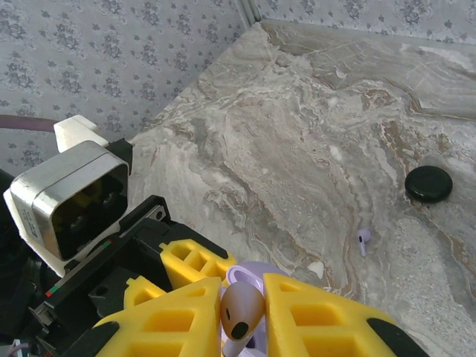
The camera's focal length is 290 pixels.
Along the horizontal axis of the image, is the black disc left or right of the lavender earbud?
[A] right
[B] left
=> [A]
Toward the lavender earbud, does the black disc need to move up or down in the image?
[A] up
[B] down
=> [B]
With the black disc as the destination, does the lavender earbud travel closer to the camera or farther from the camera?
[A] closer
[B] farther
=> [B]
